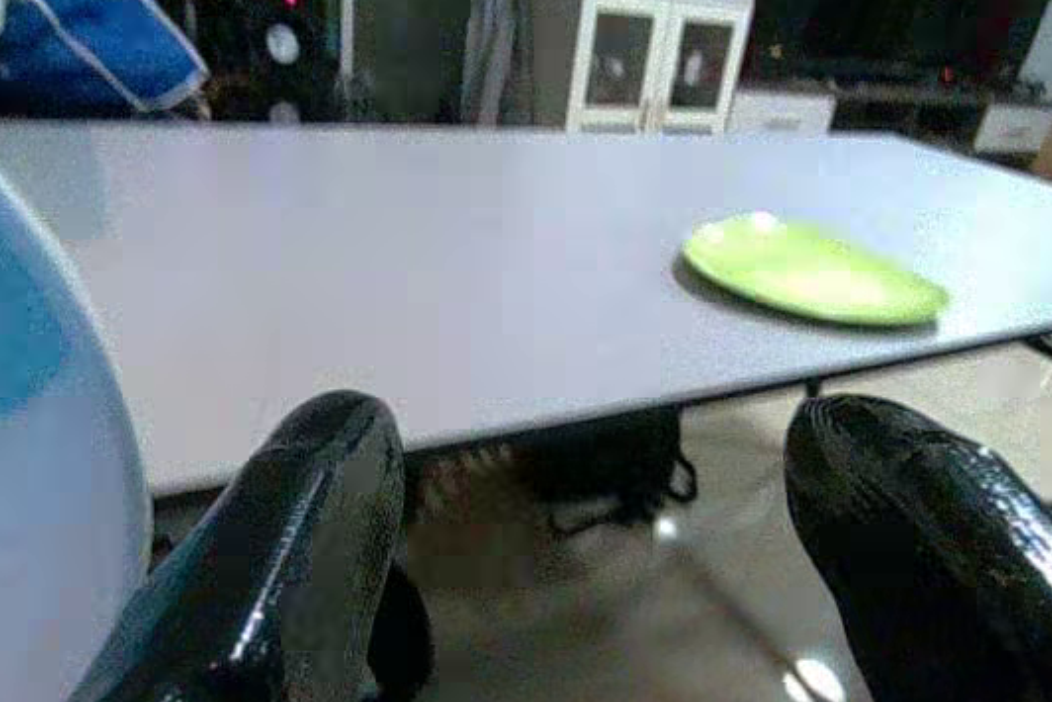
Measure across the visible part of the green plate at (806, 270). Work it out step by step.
Real size ≈ 20.1 cm
Edge pixels: (690, 237), (945, 310)
Apparent size = sqrt((945 - 690)^2 + (310 - 237)^2) = 265 px
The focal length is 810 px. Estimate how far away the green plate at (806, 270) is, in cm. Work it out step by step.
Depth = focal length * real size / apparent size = 810 * 20.1 / 265 = 61.4 cm
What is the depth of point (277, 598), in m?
0.061
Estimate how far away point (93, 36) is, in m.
0.922
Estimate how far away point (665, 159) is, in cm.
96.8
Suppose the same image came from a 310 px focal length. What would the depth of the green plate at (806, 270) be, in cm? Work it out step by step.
Depth = focal length * real size / apparent size = 310 * 20.1 / 265 = 23.5 cm
